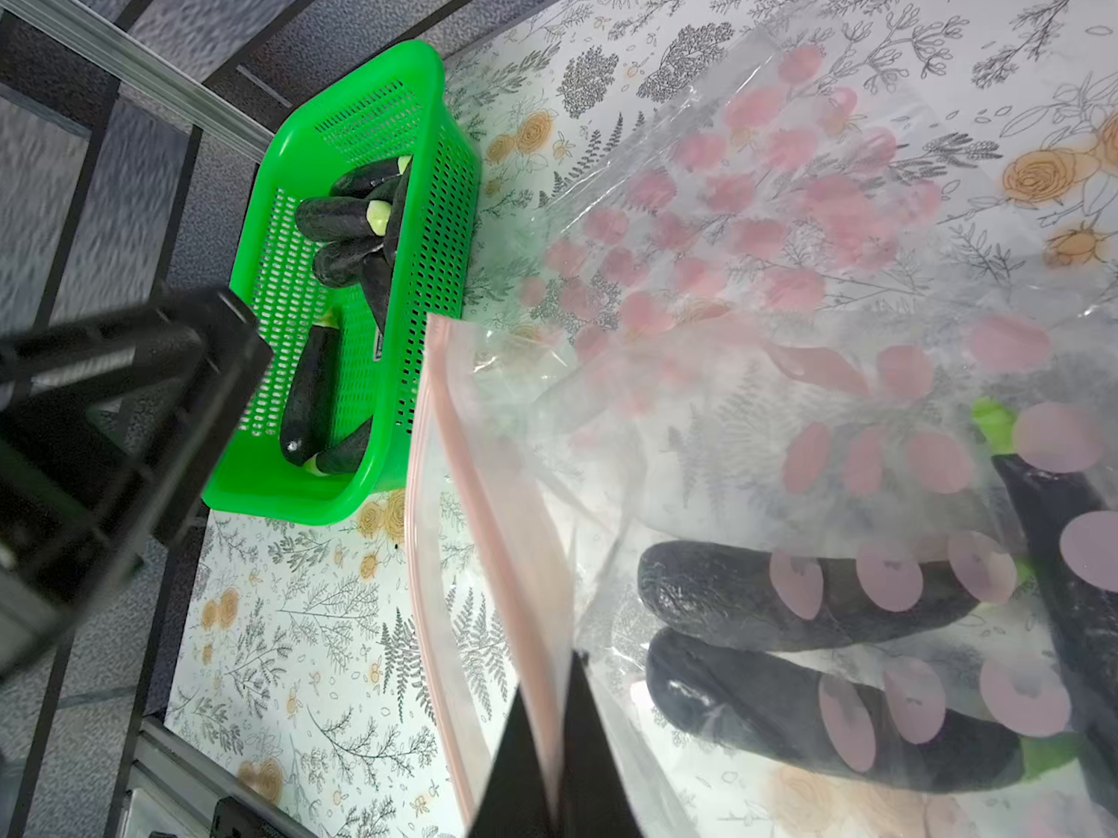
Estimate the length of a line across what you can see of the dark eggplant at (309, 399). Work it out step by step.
Physical span ≈ 15.4 cm
Edge pixels: (297, 465), (326, 314)
Span in pixels = √((326 - 297)² + (465 - 314)²) = 154 px
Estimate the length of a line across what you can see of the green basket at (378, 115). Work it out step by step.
Physical span ≈ 37.5 cm
Edge pixels: (310, 524), (383, 53)
Span in pixels = √((383 - 310)² + (524 - 53)²) = 477 px
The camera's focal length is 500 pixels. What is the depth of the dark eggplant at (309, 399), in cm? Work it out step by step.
Depth = focal length × physical span / span in pixels = 500 × 15.4 / 154 = 50.0 cm
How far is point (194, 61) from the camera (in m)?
0.629
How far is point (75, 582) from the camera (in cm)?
11.3
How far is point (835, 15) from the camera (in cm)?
33.0
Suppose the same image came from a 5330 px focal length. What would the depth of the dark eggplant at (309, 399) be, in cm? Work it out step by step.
Depth = focal length × physical span / span in pixels = 5330 × 15.4 / 154 = 533.0 cm
